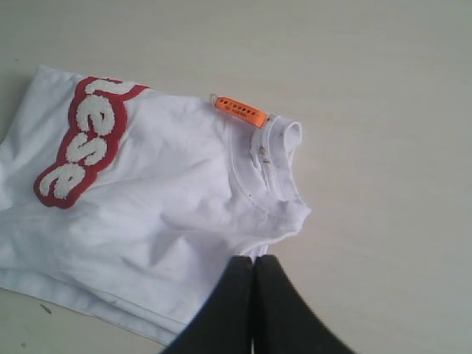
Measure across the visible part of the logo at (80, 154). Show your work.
Real size: about 13.4 cm
Endpoints: (57, 206), (115, 79)
Size in pixels = sqrt((115 - 57)^2 + (206 - 79)^2) = 140 px
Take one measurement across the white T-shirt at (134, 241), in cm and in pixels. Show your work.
Real size: about 21.4 cm
Endpoints: (116, 323), (167, 95)
Size in pixels = sqrt((167 - 116)^2 + (323 - 95)^2) = 234 px
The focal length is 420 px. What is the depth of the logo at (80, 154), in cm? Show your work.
Depth = focal length * real size / size in pixels = 420 * 13.4 / 140 = 40.2 cm
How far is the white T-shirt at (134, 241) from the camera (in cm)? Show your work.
Depth = focal length * real size / size in pixels = 420 * 21.4 / 234 = 38.4 cm
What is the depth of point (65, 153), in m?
0.406
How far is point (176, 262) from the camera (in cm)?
34.4
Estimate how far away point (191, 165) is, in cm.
38.5
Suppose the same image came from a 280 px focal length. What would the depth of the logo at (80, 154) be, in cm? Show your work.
Depth = focal length * real size / size in pixels = 280 * 13.4 / 140 = 26.8 cm
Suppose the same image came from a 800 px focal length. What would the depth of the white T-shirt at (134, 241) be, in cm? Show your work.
Depth = focal length * real size / size in pixels = 800 * 21.4 / 234 = 73.2 cm
